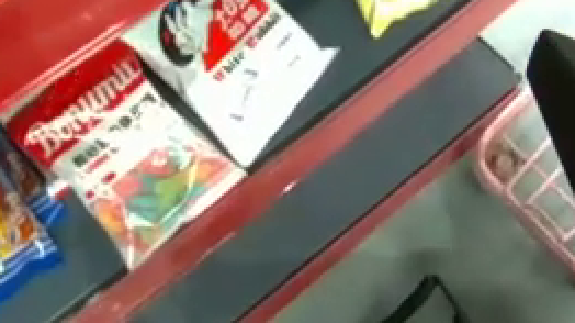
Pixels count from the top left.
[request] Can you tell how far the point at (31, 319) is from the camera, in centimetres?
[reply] About 56.6 cm
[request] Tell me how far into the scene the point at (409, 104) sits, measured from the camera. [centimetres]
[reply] About 106.1 cm
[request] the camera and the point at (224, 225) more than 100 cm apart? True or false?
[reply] False
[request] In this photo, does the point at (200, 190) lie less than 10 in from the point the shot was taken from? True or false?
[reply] False
